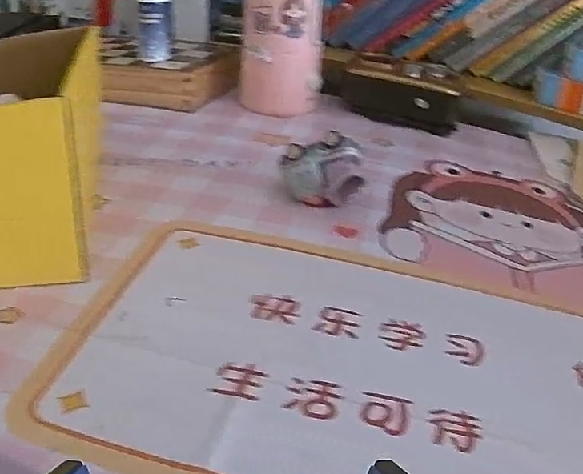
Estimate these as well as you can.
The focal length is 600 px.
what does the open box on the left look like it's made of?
Cardboard, by the look of it

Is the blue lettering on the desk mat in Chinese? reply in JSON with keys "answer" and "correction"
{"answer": "yes", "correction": "the big Chinese lettering is red, not blue"}

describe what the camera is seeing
A desk with a pink checked mat that has a cartoon girl and red Chinese text on it, with a small grey toy, a yellow box, a pink bottle, a black case and a row of books around it.

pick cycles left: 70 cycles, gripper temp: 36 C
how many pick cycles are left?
There are 70 cycles left.

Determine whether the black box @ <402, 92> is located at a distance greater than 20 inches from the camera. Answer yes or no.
Yes.

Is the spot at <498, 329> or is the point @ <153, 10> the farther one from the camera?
The point @ <153, 10>.

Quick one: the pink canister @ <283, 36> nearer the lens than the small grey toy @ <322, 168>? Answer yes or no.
No.

